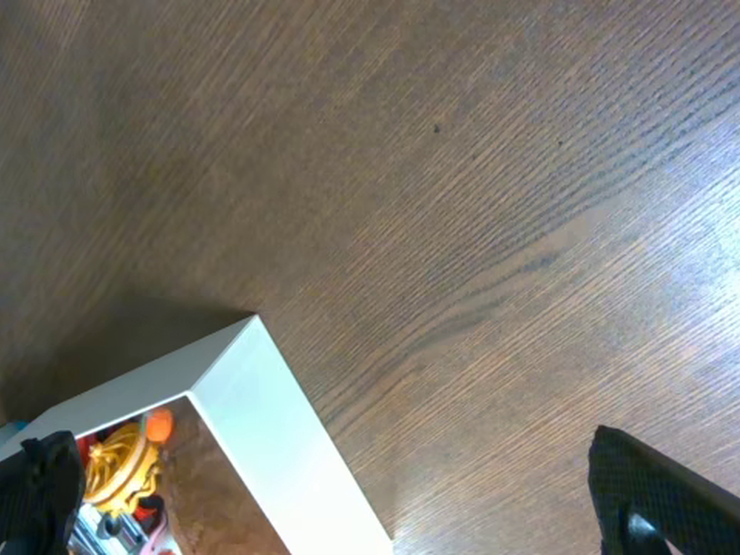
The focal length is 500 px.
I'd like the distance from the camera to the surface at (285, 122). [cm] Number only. 26.5
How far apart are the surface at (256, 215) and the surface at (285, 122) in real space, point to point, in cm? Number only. 5.4
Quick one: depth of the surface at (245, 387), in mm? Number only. 249
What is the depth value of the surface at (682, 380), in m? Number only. 0.284
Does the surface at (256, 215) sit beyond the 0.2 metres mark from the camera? yep
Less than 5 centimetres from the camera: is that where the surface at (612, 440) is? nope
